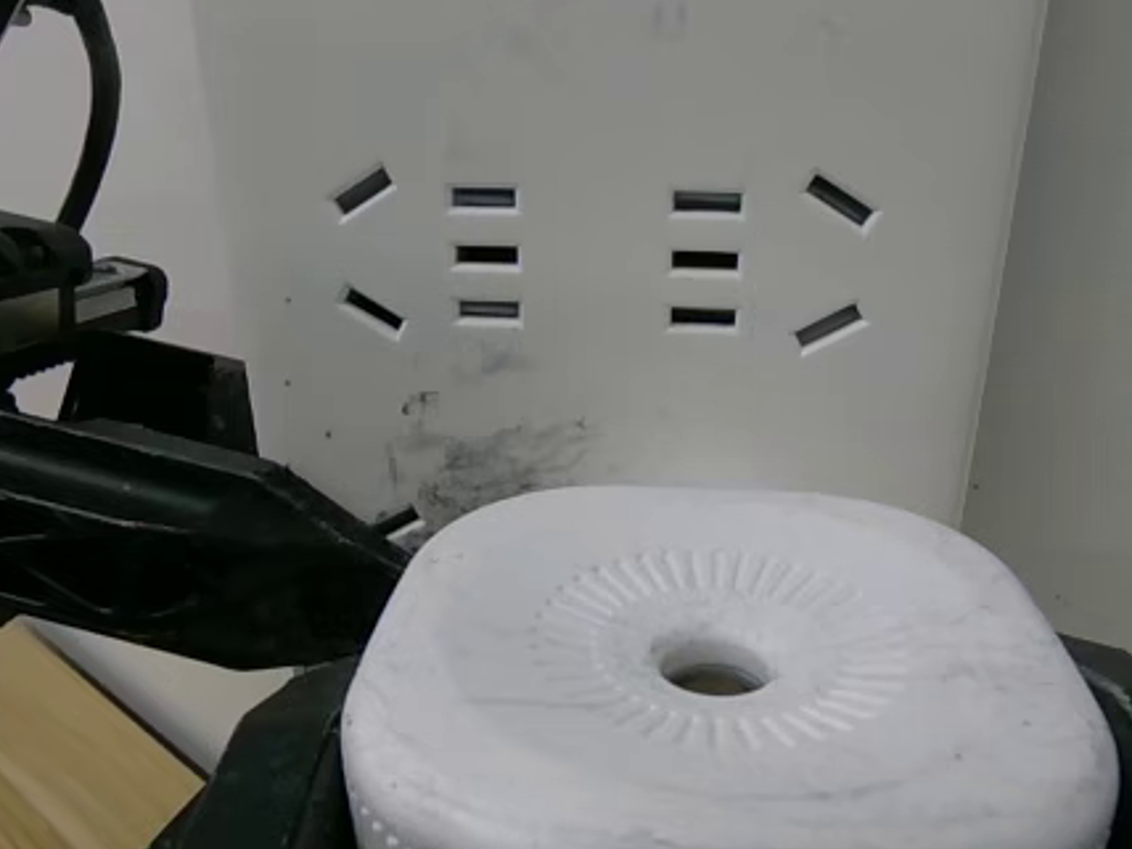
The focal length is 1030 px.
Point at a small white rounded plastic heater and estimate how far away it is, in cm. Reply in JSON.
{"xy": [733, 776], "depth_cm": 6.6}
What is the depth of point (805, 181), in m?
0.10
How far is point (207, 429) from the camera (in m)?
0.16
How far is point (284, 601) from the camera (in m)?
0.12
